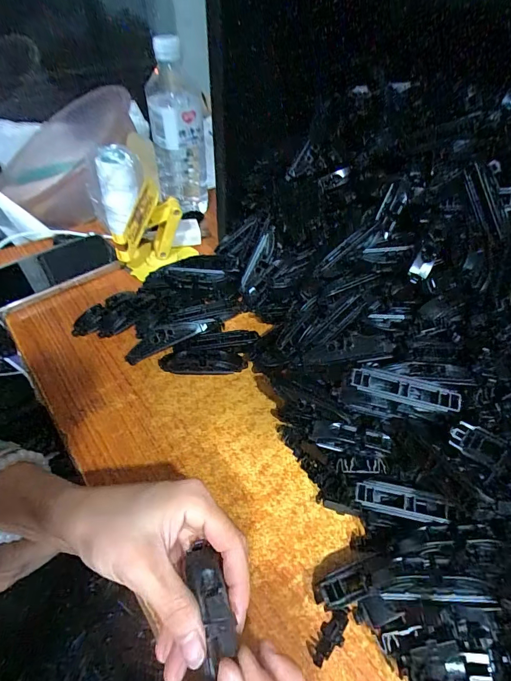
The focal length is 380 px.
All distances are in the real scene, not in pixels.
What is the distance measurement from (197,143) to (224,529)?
1.585 feet

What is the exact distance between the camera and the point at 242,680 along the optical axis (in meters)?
0.169

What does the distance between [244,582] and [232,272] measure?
30.5 cm

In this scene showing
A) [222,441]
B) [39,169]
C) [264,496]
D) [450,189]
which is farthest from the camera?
[39,169]

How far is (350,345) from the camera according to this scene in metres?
0.327

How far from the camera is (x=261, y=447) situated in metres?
0.321

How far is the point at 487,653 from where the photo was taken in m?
0.209

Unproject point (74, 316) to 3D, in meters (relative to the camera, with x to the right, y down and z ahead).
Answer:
(-0.199, -0.027, 0.418)

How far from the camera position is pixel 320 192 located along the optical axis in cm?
44.1

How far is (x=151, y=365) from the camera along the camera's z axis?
376 mm

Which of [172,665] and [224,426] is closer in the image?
[172,665]

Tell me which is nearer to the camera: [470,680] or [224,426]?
[470,680]

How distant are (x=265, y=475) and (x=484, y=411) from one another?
16.5cm

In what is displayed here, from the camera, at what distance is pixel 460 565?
22.7 cm

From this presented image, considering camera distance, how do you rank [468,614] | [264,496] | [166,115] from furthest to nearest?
[166,115] > [264,496] > [468,614]

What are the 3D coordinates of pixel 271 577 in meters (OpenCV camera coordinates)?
(0.011, 0.160, 0.256)

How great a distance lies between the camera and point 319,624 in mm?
238

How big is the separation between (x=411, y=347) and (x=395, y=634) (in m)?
0.193

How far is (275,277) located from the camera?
402mm

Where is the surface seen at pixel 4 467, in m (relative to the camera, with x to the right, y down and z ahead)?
(-0.172, 0.087, 0.261)

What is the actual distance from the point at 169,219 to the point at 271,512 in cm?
34.0

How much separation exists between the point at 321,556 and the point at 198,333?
21.7 centimetres

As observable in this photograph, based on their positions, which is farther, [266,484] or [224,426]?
[224,426]
